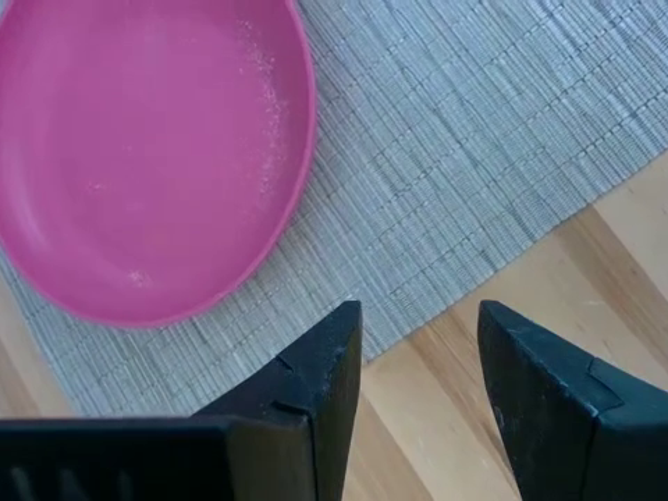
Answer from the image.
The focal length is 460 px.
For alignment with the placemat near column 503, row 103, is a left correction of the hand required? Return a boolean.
False
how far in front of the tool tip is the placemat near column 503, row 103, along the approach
Something like 107 millimeters.
